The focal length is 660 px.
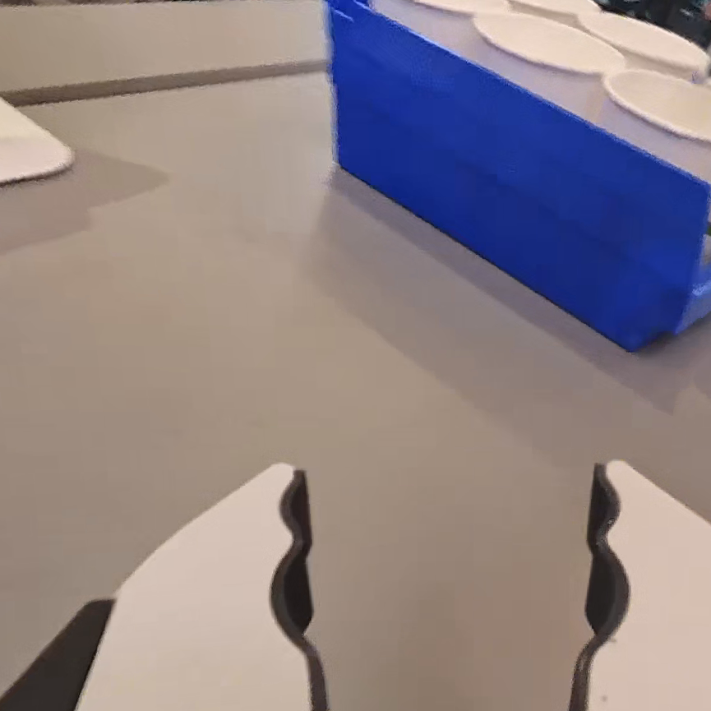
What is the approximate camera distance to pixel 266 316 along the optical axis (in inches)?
14.45

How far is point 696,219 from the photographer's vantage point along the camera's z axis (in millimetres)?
322

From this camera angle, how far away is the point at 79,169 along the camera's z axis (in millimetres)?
466

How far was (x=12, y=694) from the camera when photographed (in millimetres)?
76

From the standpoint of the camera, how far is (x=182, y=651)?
0.080 metres

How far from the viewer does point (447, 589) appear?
23.5cm

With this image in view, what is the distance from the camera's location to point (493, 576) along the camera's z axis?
24.2 cm

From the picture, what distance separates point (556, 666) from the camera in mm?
211

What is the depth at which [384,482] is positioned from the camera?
0.912 ft
